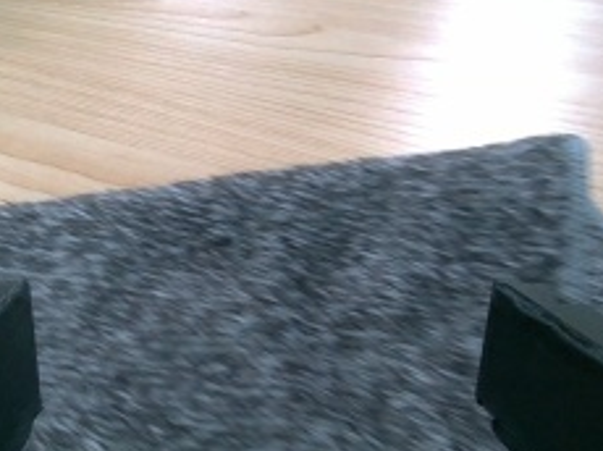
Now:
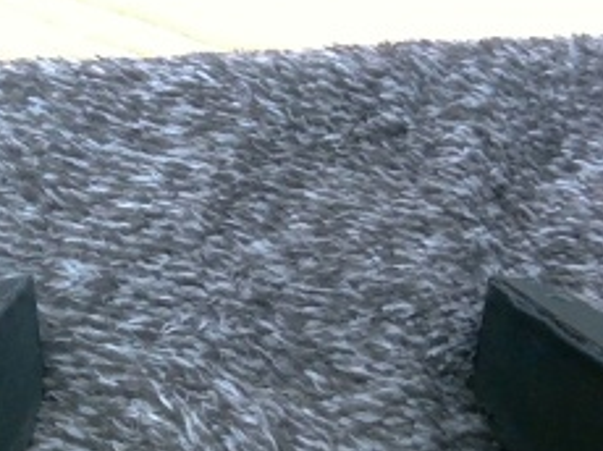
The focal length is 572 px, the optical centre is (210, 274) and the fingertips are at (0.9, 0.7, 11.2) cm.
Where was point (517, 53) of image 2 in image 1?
[314, 177]
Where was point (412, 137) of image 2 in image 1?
[236, 246]
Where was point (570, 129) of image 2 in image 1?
[358, 230]
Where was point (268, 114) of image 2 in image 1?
[127, 237]
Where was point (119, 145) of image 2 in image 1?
[19, 269]
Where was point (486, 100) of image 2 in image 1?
[289, 215]
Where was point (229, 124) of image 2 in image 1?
[99, 247]
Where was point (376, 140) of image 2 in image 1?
[208, 250]
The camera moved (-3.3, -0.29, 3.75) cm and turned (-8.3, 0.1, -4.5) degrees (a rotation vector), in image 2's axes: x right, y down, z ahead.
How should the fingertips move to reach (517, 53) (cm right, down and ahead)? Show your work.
Same point in image 1: (314, 177)
Lens distortion: small
Without the rotation = (314, 177) rotated by (8.3, -0.1, 4.5) degrees = (327, 98)
Shift in x = 327 - 517 = -190 px
Pixels from centre = 327 - 210 = 117 px
Depth = (focal length × move right - pixels from centre × move ahead) / shift = (572 × (-3.3) - 117 × 3.75) / (-190) = (-1887.6 - 438.75) / (-190) = -2326.35 / (-190) = 12.2 cm
Right of the camera = (x - centre x) × depth / focal length = (517 - 210) × 12.2 / 572 = 6.5 cm
Down from the camera = (y - centre y) × depth / focal length = (53 - 274) × 12.2 / 572 = -4.7 cm
Offset = (right, down, depth) - fingertips = (6.5, -4.7, 12.2) - (0.9, 0.7, 11.2) = (5.6, -5.4, 1.0) cm
Would closing now pinch that exact spot? no
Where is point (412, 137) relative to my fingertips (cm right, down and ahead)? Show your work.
Same point in image 1: (236, 246)
Lens distortion: small
Without the rotation = (236, 246) rotated by (8.3, -0.1, 4.5) degrees = (241, 164)
Shift in x = 241 - 412 = -171 px
Pixels from centre = 241 - 210 = 31 px
Depth = (focal length × move right - pixels from centre × move ahead) / shift = (572 × (-3.3) - 31 × 3.75) / (-171) = (-1887.6 - 116.25) / (-171) = -2003.85 / (-171) = 11.7 cm
Right of the camera = (x - centre x) × depth / focal length = (412 - 210) × 11.7 / 572 = 4.1 cm
Down from the camera = (y - centre y) × depth / focal length = (137 - 274) × 11.7 / 572 = -2.8 cm
Offset = (right, down, depth) - fingertips = (4.1, -2.8, 11.7) - (0.9, 0.7, 11.2) = (3.2, -3.5, 0.5) cm
Would closing now pinch that exact spot? no
